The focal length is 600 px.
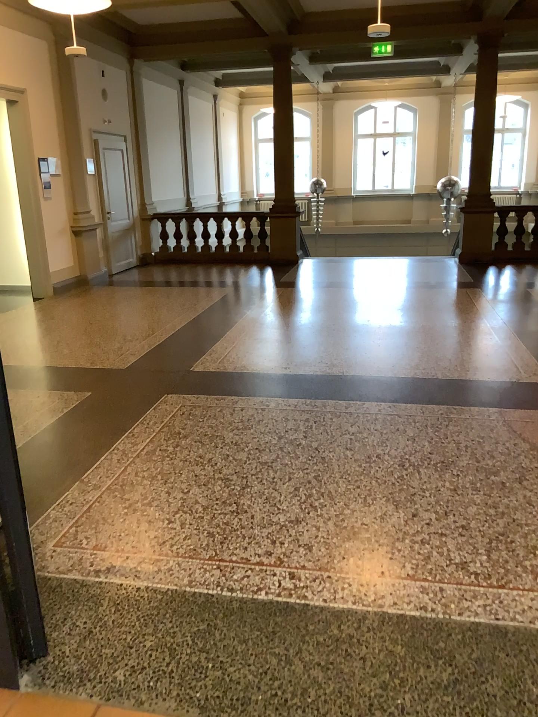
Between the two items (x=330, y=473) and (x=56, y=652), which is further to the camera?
(x=330, y=473)

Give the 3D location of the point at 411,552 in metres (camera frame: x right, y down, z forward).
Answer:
(0.59, 0.82, 2.42)

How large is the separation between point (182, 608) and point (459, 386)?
9.12 ft

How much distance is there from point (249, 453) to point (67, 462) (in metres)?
1.01

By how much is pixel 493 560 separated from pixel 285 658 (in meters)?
0.96

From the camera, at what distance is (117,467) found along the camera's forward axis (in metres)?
3.20

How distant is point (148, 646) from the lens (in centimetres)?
196

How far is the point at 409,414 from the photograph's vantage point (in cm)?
382

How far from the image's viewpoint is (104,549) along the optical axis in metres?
2.50

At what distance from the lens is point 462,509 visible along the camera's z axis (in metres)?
2.71

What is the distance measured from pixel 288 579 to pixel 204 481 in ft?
2.87

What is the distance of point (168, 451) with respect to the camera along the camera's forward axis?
3.38m

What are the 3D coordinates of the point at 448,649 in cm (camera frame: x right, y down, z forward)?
(58, 97, 193)

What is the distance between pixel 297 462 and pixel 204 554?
35.9 inches

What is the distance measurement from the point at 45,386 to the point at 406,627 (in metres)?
3.31

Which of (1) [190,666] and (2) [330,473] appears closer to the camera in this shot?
(1) [190,666]

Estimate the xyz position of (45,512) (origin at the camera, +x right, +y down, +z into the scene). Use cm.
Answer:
(-106, 77, 283)

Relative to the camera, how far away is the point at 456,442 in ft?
11.1

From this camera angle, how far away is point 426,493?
2.86 metres

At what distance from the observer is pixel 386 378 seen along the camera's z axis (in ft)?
14.7
